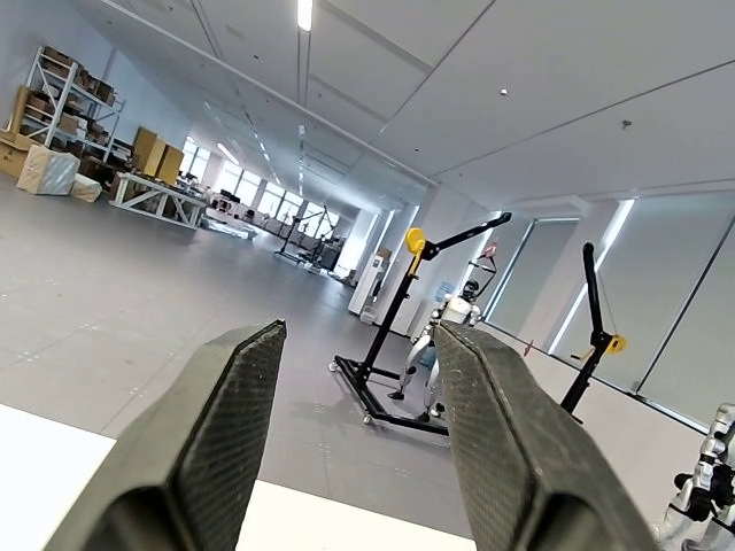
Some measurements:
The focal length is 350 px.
estimated depth of the spot at pixel (x=517, y=378): 2.6 inches
Euclidean the spot at pixel (x=224, y=375)–the spot at pixel (x=479, y=338): 2.1 inches
the spot at pixel (x=517, y=378) distance from the spot at pixel (x=481, y=397): 0.3 inches
the spot at pixel (x=208, y=350) depth from viewpoint: 2.9 inches
the spot at pixel (x=479, y=338) depth (from camera): 3.0 inches
the spot at pixel (x=219, y=362) distance to camera: 2.8 inches
